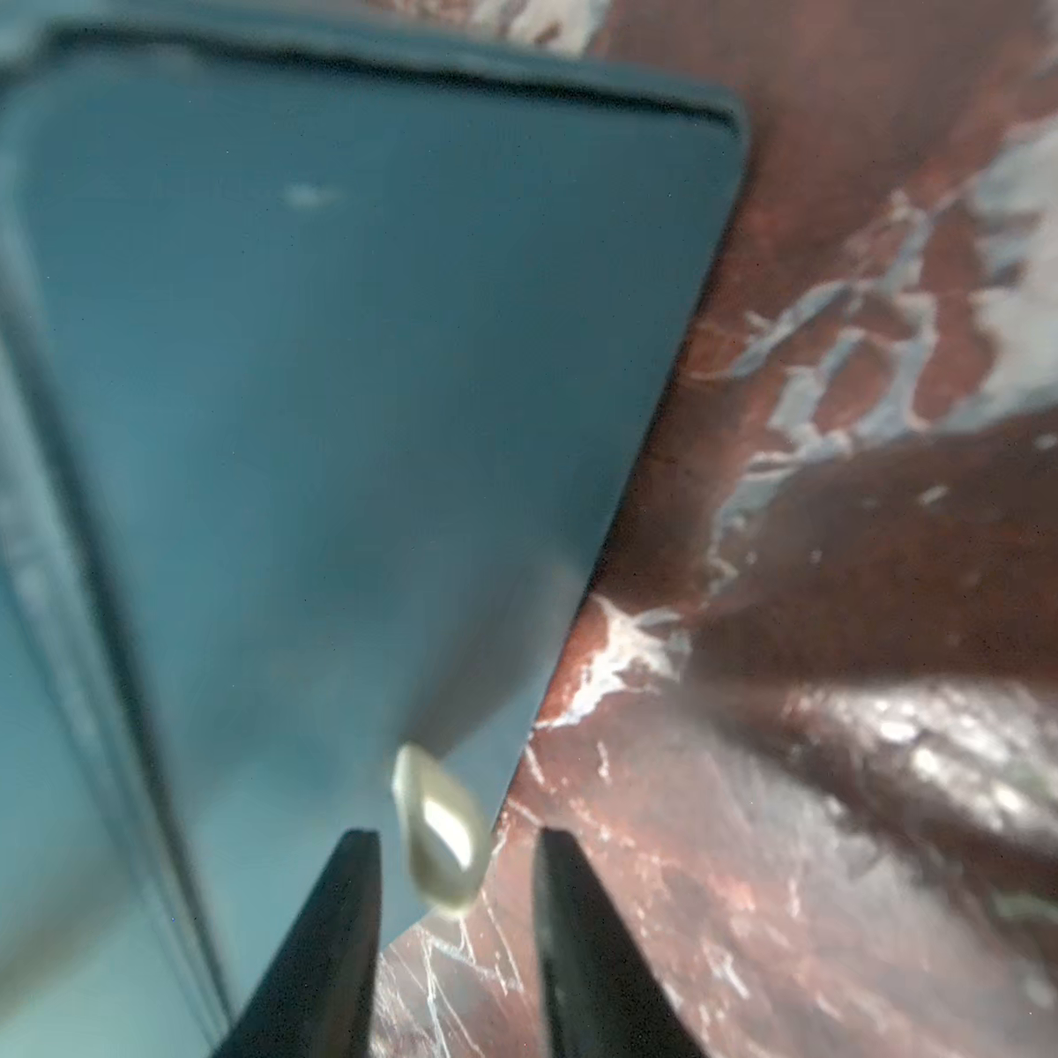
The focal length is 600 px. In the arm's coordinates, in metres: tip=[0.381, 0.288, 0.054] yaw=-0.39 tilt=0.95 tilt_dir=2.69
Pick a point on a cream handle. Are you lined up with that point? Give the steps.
Cream handle: pixel (437, 825)
Spot straight below the gripper: (456, 859)
Gap right in the picture ≈ -0.004 m
Gap up in the picture ≈ 0.006 m
Picture right, in the arm's axes = (cos(yaw), sin(yaw)) = (cos(-0.39), sin(-0.39)) = (0.925, -0.380)
Picture up, in the arm's axes = (-sin(yaw), cos(yaw)) = (0.380, 0.925)
Move = gap right × picture right + gap up × picture up = -0.004 × (0.925, -0.380) + 0.006 × (0.380, 0.925) = (-0.001, 0.007) m
Target = tip + move = (0.381, 0.288) + (-0.001, 0.007) = (0.380, 0.295) m
Length of the move = √((-0.001)² + 0.007²) = 0.007 m
Lined up (within 0.02 m)? 0.007 < 0.02, so yes
